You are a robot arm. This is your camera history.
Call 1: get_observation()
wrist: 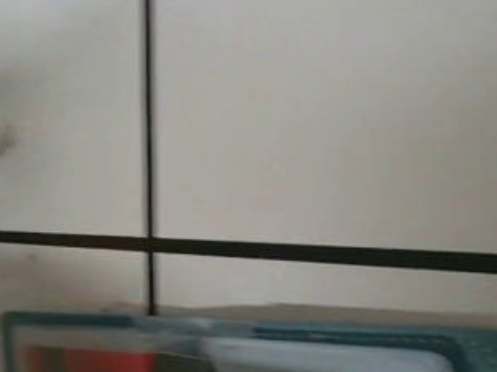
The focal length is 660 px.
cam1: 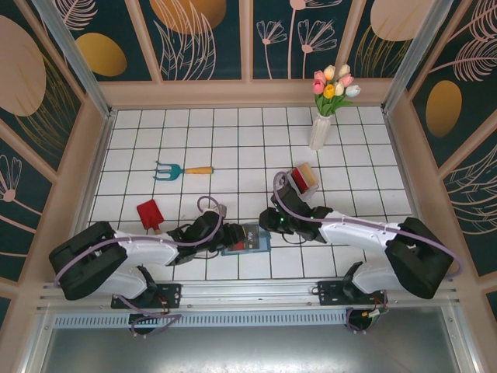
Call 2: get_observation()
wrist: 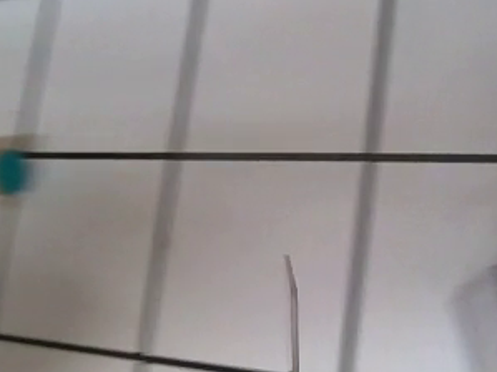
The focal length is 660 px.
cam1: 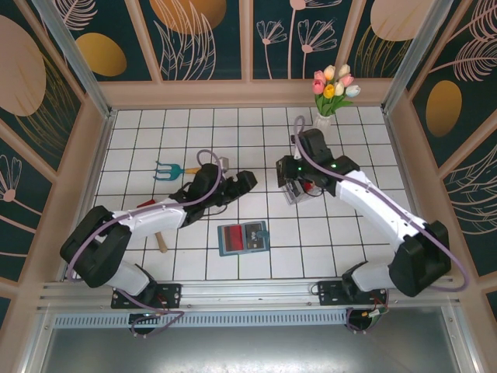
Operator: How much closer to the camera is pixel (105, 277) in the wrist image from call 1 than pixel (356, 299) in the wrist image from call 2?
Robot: 8.7 cm
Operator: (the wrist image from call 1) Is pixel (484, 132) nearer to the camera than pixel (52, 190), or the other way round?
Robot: pixel (484, 132)
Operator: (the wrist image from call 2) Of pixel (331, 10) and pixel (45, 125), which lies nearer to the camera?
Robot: pixel (331, 10)
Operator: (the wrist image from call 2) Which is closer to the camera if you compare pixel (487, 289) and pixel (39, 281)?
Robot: pixel (487, 289)
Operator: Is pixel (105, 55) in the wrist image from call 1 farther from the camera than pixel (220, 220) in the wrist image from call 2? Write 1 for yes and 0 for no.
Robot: 0
